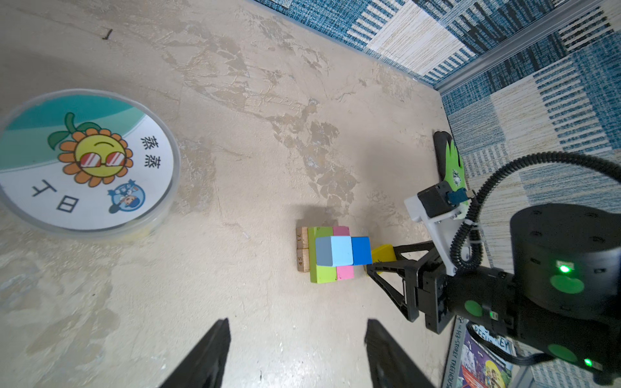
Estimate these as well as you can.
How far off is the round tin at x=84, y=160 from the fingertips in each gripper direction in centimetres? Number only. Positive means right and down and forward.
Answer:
-11.7, -4.6, 5.4
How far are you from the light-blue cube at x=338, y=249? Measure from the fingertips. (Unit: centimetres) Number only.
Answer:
14.9
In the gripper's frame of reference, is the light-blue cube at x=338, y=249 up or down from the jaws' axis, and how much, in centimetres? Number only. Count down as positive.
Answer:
7.4
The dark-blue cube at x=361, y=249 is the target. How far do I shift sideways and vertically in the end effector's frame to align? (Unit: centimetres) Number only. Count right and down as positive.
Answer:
7.6, 8.7
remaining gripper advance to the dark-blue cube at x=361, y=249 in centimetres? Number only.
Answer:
13.4
